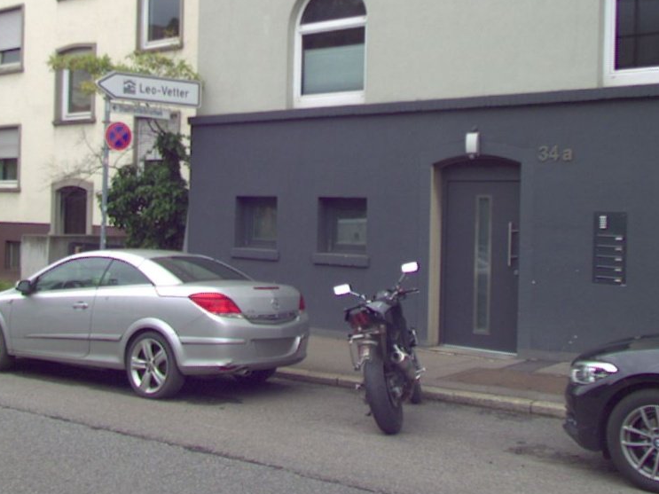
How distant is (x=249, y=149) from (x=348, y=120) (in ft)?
5.73

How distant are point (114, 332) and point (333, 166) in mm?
4460

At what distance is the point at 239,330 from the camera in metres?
8.03

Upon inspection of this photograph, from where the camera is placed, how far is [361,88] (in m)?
12.1

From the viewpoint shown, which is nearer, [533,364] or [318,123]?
[533,364]

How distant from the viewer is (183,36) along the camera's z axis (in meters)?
20.9

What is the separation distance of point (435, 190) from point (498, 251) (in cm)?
105

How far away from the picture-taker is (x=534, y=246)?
34.3ft

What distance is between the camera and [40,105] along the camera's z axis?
20607mm

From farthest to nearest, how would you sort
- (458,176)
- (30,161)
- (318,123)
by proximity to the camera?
(30,161) → (318,123) → (458,176)

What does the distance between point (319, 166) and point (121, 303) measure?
4.45 meters

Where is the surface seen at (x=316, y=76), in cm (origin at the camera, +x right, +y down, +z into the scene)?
(-20, -236, 1258)

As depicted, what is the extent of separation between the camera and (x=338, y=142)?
12.0m

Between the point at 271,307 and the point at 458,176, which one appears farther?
the point at 458,176

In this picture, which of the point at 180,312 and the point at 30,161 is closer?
the point at 180,312

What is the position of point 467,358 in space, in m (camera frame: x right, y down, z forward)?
(1.62, 1.29, 10.89)

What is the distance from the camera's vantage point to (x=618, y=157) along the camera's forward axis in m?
9.89

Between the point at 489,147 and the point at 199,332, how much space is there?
451 centimetres

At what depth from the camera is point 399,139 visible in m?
11.4

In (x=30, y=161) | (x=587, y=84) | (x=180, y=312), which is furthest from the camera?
(x=30, y=161)

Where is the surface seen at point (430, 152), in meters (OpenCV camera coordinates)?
(1.23, -1.15, 11.16)

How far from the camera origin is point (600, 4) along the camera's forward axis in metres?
10.0

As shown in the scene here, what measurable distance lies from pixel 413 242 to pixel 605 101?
2.78 meters
